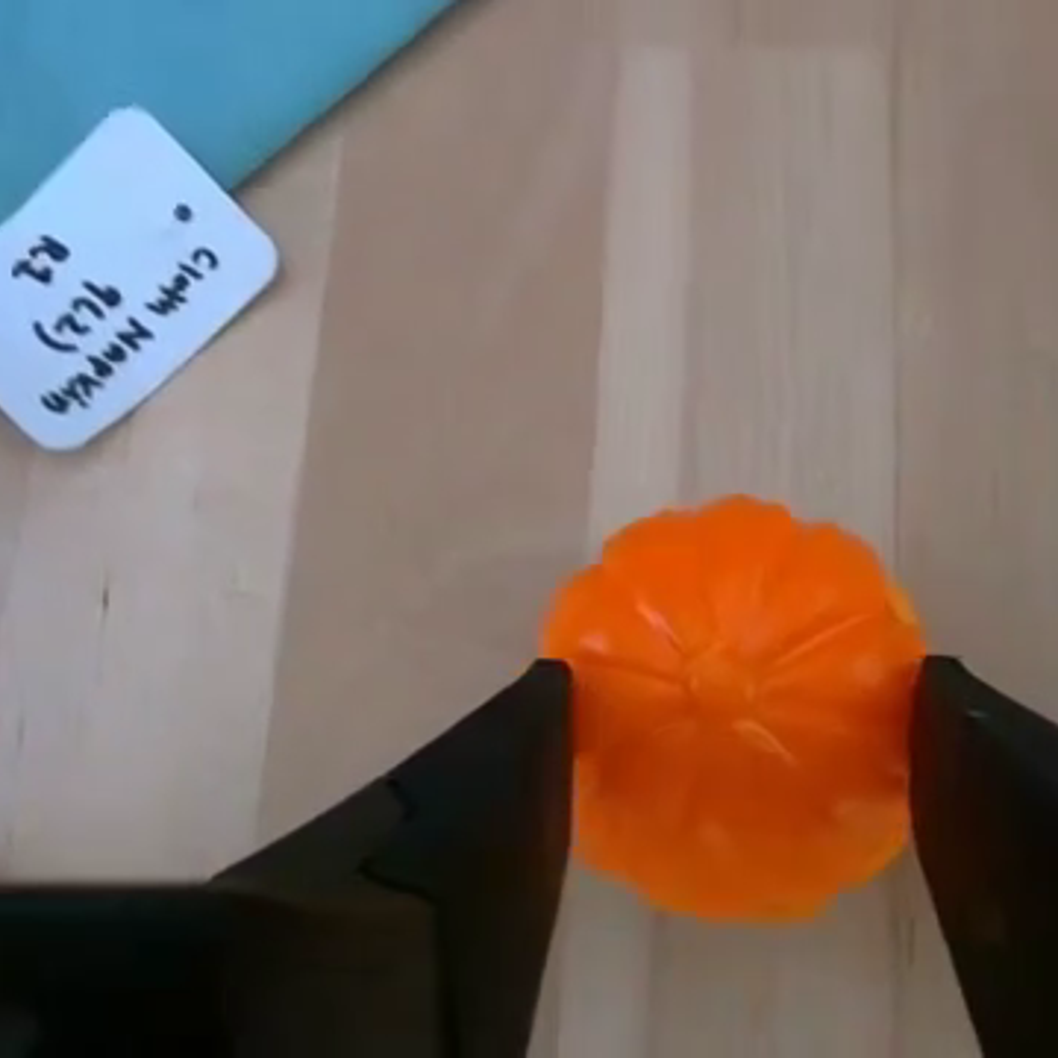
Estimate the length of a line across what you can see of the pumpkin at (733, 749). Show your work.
Actual span ≈ 4.9 cm
Edge pixels: (733, 498), (733, 918)
Apparent span = 918 − 498 = 420 px
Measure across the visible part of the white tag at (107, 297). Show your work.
Actual span ≈ 3.4 cm
Edge pixels: (25, 206), (175, 372)
Apparent span = √((175 − 25)² + (372 − 206)²) = 224 px
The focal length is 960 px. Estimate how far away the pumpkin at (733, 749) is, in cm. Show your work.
Depth = focal length × actual span / apparent span = 960 × 4.9 / 420 = 11.2 cm
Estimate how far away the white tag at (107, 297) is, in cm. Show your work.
Depth = focal length × actual span / apparent span = 960 × 3.4 / 224 = 14.6 cm
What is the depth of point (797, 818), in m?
0.11
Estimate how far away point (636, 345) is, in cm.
15.1
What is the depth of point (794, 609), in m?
0.11
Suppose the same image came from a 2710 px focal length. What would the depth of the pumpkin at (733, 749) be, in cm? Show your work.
Depth = focal length × actual span / apparent span = 2710 × 4.9 / 420 = 31.6 cm
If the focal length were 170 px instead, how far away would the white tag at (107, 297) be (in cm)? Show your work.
Depth = focal length × actual span / apparent span = 170 × 3.4 / 224 = 2.6 cm
